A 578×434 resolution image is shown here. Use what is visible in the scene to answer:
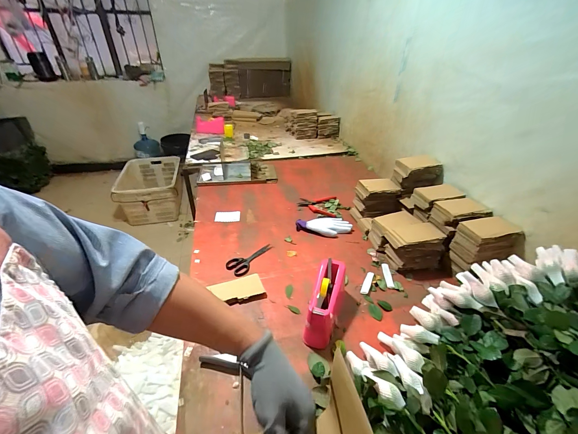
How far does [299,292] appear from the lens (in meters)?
0.778

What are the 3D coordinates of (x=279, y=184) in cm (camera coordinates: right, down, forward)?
(-4.8, -16.0, 131.6)

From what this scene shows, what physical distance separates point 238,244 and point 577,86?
0.965 meters

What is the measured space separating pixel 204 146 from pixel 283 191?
2.462 feet

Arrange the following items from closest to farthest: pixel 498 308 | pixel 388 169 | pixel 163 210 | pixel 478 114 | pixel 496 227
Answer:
1. pixel 498 308
2. pixel 496 227
3. pixel 478 114
4. pixel 388 169
5. pixel 163 210

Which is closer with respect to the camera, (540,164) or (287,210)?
(540,164)

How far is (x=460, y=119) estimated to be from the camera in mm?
1011

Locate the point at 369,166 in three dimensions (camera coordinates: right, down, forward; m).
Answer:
(0.454, -0.286, 1.529)

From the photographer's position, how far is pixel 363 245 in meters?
0.962

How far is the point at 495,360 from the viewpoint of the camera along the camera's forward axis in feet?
1.654

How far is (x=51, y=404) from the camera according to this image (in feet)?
0.494

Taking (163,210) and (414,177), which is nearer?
(414,177)

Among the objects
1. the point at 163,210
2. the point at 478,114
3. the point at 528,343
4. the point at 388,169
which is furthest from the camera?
the point at 163,210

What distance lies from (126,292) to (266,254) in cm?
58.7

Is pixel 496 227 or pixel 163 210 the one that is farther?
pixel 163 210

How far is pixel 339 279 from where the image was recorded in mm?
713

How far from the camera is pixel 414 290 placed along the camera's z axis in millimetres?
800

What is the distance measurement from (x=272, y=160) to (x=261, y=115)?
886 mm

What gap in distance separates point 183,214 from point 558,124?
2.402 m

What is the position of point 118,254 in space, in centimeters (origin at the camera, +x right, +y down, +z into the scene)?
(-21.9, 4.8, 34.7)

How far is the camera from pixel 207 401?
550 mm

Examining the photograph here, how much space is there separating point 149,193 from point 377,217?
1962 mm

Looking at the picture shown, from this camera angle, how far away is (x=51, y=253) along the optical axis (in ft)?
0.913
